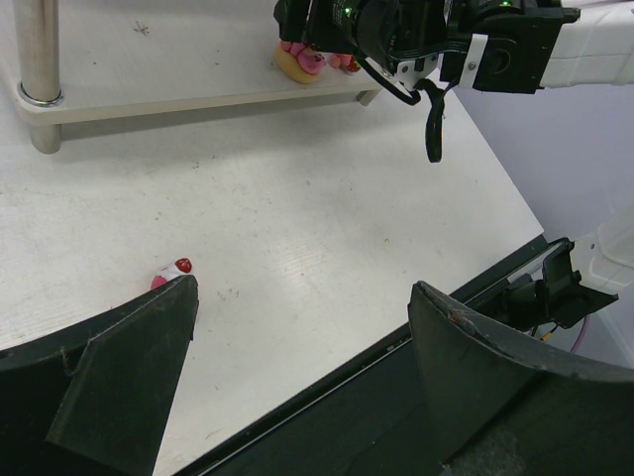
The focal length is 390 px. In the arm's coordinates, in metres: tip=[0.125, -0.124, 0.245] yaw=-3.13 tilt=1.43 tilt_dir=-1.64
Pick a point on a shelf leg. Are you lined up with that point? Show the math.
Shelf leg: at (36, 15)
Spot straight below the gripper: (172, 382)
Error right in the image ≈ -0.153 m
Error up in the image ≈ 0.186 m
Image right, in the arm's axes = (cos(yaw), sin(yaw)) = (cos(-3.13), sin(-3.13)) = (-1.000, -0.012)
Image up, in the arm's axes = (-sin(yaw), cos(yaw)) = (0.012, -1.000)
Move = error right * image right + error up * image up = -0.153 * (-1.000, -0.012) + 0.186 * (0.012, -1.000) = (0.155, -0.184) m
Target = tip + move = (0.125, -0.124) + (0.155, -0.184) = (0.280, -0.308) m
Length of the move = sqrt(0.155^2 + (-0.184)^2) = 0.241 m
Lined up (within 0.02 m)? 0.241 >= 0.02, so no
